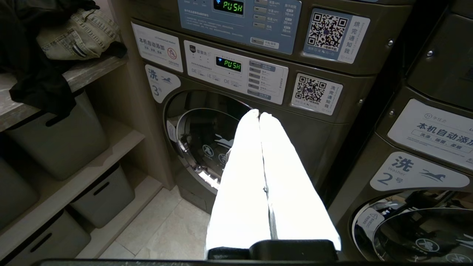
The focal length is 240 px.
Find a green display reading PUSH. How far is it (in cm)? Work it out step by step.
Position in the image: (230, 65)
Edge pixels: (215, 60), (240, 67)
Size in the image = √((240 − 215)² + (67 − 60)²) = 26 px
Real size ≈ 6.8 cm
Depth = focal length × real size / size in the image = 240 × 6.8 / 26 = 62.8 cm
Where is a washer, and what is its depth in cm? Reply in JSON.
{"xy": [401, 208], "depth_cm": 63.3}
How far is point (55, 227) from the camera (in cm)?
98.9
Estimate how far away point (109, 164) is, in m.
1.038
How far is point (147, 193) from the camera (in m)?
1.390
